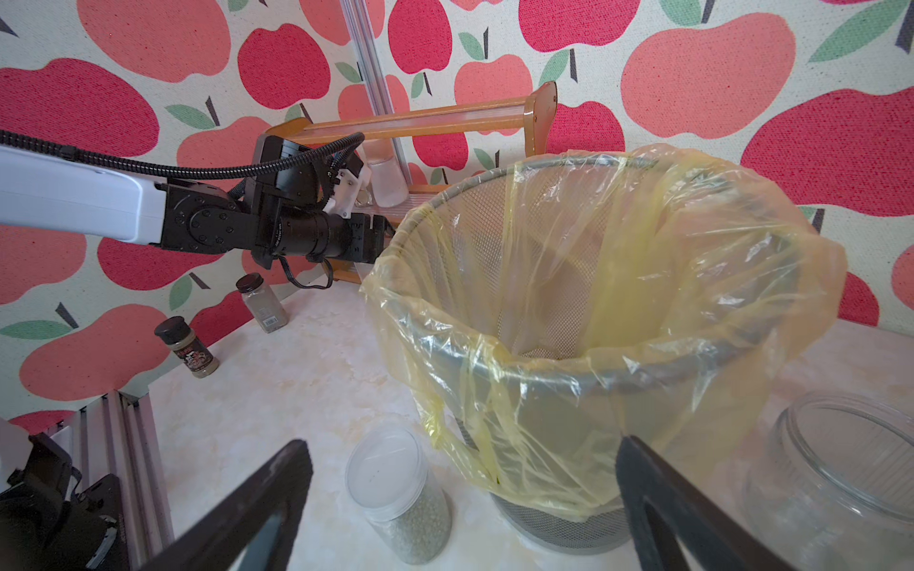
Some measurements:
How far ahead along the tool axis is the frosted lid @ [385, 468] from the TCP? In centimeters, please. Still 10.5 cm.
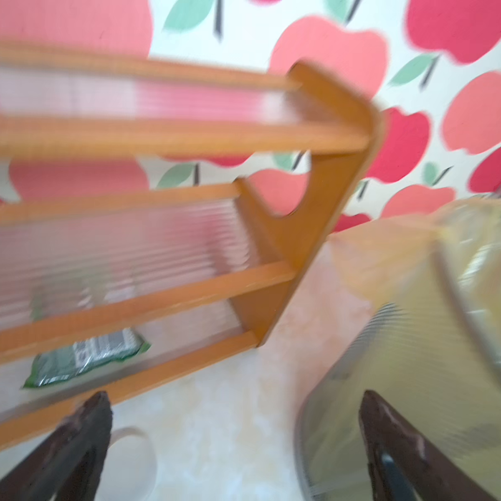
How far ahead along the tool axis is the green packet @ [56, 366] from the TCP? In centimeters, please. Still 14.2 cm.
